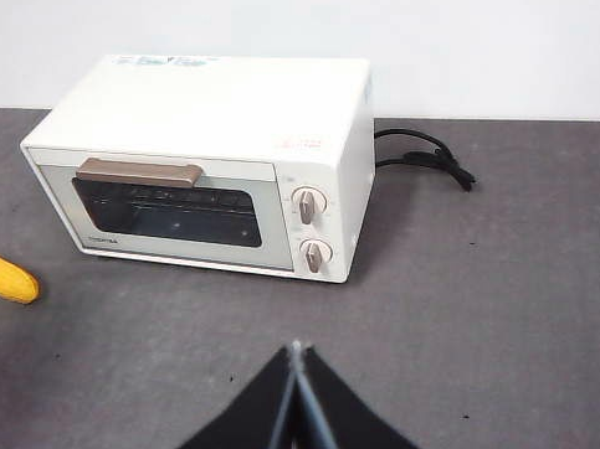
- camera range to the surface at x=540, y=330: 61.0 centimeters
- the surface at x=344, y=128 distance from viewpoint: 57.8 centimeters
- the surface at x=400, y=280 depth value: 68.3 centimeters
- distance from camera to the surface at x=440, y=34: 83.9 centimeters
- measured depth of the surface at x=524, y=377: 57.1 centimeters
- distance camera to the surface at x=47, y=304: 71.2 centimeters
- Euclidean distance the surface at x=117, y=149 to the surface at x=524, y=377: 48.4 centimeters
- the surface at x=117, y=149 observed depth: 59.1 centimeters
